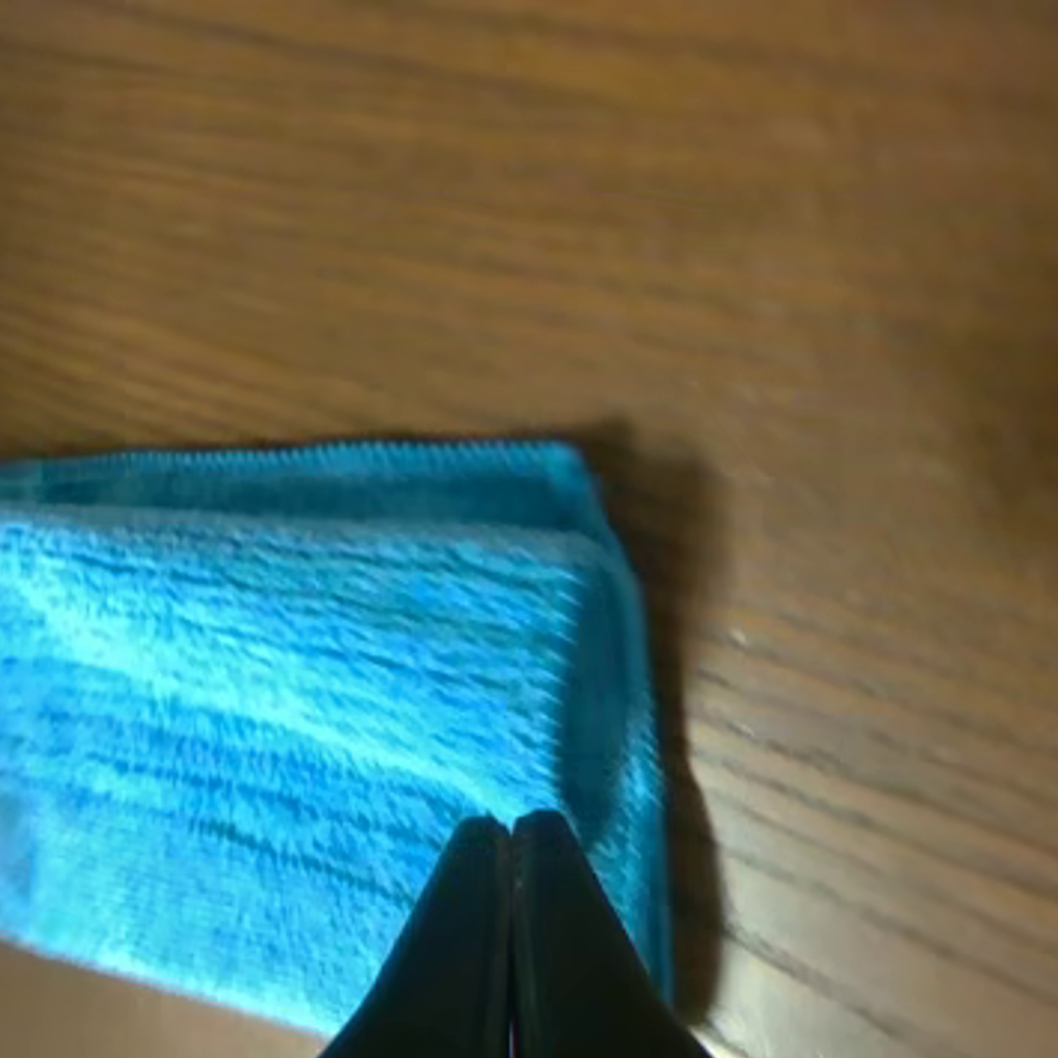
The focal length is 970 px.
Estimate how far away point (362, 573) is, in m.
0.175
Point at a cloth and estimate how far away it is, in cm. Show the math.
Position in the image: (111, 701)
Opposite edges: (125, 457), (148, 978)
Apparent span = √((148 − 125)² + (978 − 457)²) = 522 px
Actual span ≈ 11.8 cm
Depth = focal length × actual span / apparent span = 970 × 11.8 / 522 = 21.9 cm
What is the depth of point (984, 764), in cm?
14.3
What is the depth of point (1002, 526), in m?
0.140
